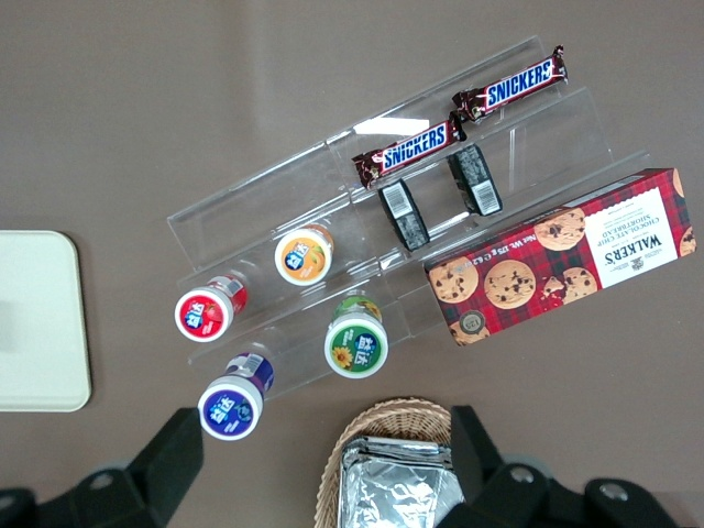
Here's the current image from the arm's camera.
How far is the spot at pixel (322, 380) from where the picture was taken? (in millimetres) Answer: 600 mm
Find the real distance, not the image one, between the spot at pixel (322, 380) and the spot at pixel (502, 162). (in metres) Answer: 0.371 m
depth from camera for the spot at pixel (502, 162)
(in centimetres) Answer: 53.8 cm
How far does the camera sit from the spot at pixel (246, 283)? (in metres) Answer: 0.510 m
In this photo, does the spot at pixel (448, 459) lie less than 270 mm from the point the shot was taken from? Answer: no
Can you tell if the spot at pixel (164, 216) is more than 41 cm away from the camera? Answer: yes
